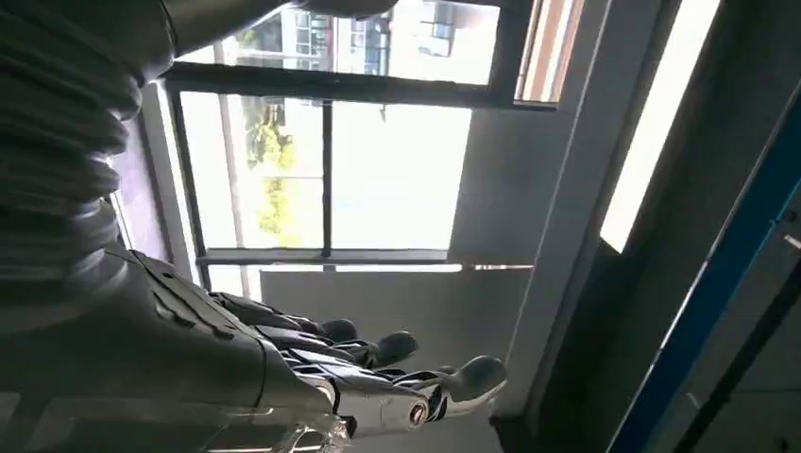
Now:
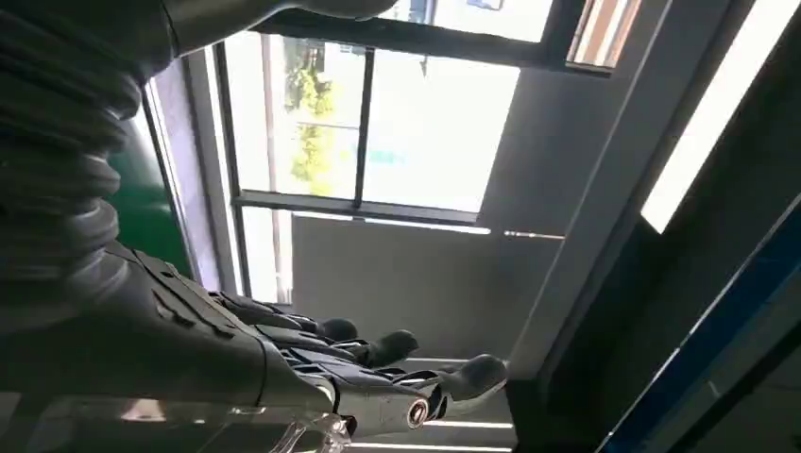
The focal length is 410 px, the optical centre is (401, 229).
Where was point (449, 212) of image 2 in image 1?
[419, 252]
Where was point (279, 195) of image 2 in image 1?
[246, 251]
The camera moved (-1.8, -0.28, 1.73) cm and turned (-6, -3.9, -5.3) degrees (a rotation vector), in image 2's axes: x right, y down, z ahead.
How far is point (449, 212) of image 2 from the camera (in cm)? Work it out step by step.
Same point in image 1: (419, 252)
Lens distortion: small
Without the rotation = (419, 252) rotated by (6, 3.9, 5.3) degrees = (447, 212)
Disparity in x = 447 − 449 = -2 px, too small to triangulate
Estimated depth ≈ 401.2 cm
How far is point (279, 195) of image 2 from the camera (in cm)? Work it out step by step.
Same point in image 1: (246, 251)
Lens distortion: small
Without the rotation = (246, 251) rotated by (6, 3.9, 5.3) degrees = (278, 195)
Disparity in x = 278 − 279 = -1 px, too small to triangulate
Estimated depth ≈ 393.3 cm
